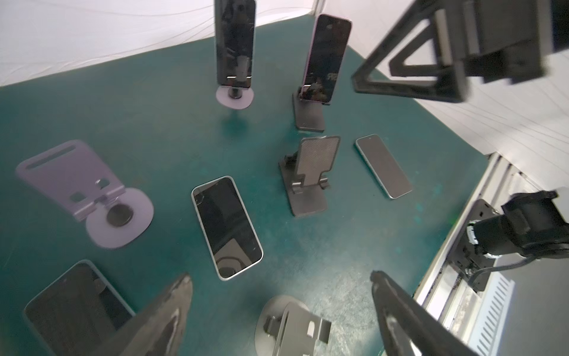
Wider than 0.03 m? I mean the propped phone @ <332, 27>. (yes/no)
=> yes
Let me know the depth of the propped phone @ <332, 27>. Use m.
=> 0.371
Distance between the propped phone @ <332, 27> and the round-based phone stand @ <115, 225> please
Use m.
=> 0.475
Estimate the distance from the camera to the round-based phone stand @ <115, 225>. Use m.
=> 0.295
